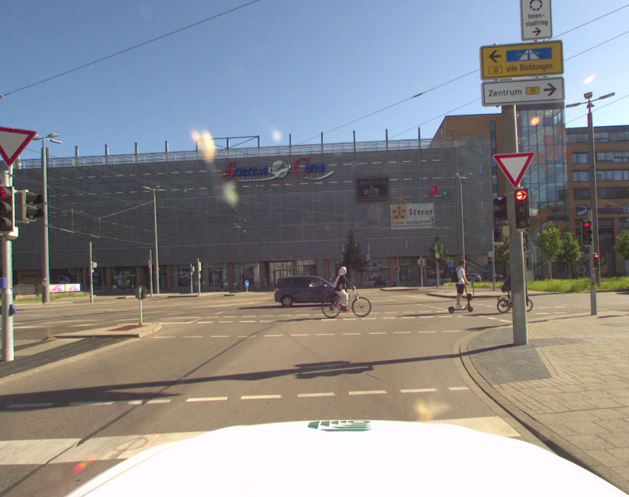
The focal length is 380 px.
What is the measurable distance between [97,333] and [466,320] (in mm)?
10685

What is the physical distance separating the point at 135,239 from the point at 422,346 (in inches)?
2641

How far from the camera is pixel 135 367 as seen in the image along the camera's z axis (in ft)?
21.6

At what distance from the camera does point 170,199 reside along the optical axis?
67908mm

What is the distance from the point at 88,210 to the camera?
67.6 metres

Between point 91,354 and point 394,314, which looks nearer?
point 91,354

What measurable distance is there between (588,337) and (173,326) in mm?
11032

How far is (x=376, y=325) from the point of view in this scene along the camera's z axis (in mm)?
11229

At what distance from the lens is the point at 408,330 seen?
1025cm

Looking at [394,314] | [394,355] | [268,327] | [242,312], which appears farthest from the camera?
[242,312]

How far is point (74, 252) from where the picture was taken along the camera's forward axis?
2671 inches

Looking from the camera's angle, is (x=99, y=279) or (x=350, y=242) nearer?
(x=350, y=242)

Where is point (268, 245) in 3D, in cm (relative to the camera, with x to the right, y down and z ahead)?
(-747, -39, 6393)

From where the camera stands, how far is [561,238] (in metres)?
41.4

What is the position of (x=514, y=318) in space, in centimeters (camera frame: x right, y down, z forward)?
(658, 228, 1213)

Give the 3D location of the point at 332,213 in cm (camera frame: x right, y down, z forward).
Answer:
(309, -560, 6327)

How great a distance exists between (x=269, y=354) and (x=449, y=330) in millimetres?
5341

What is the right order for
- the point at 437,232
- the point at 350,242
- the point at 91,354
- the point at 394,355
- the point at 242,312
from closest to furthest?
1. the point at 394,355
2. the point at 91,354
3. the point at 242,312
4. the point at 350,242
5. the point at 437,232

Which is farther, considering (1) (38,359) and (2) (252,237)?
(2) (252,237)

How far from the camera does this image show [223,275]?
214 ft

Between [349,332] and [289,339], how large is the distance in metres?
1.75

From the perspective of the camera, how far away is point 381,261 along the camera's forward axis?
62.5m

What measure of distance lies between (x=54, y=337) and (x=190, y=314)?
245 inches
